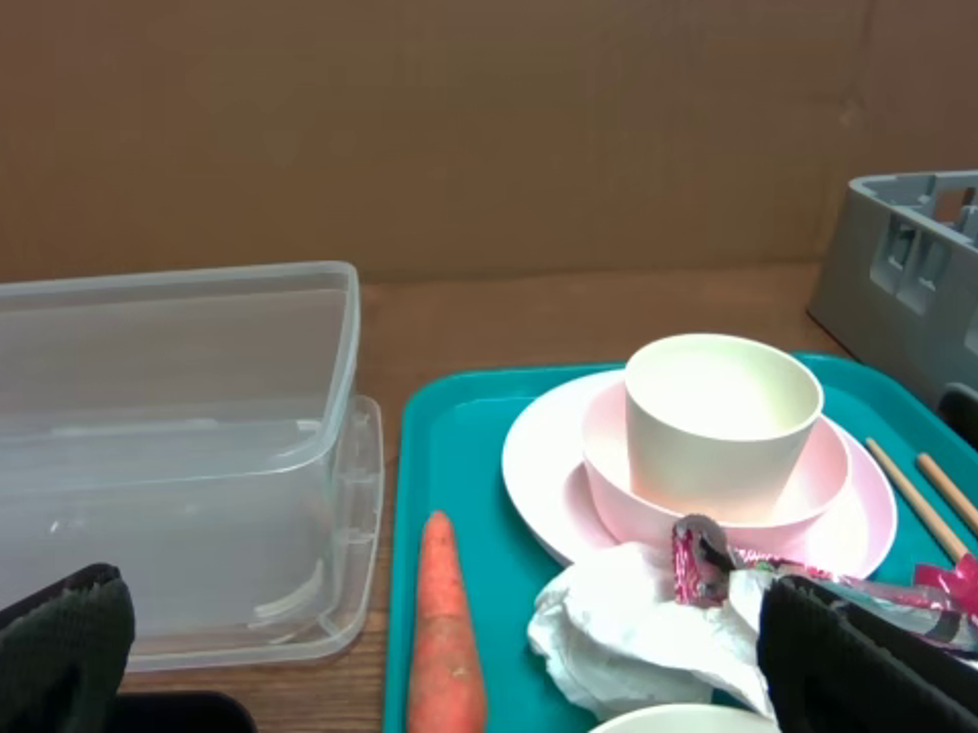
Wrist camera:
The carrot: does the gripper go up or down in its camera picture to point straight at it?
Down.
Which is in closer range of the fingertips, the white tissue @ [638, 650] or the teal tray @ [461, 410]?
The white tissue.
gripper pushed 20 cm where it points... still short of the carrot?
No.
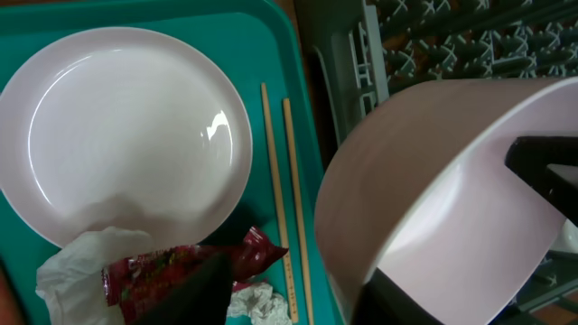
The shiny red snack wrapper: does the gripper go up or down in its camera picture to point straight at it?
Down.
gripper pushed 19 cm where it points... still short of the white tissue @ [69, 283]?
No.
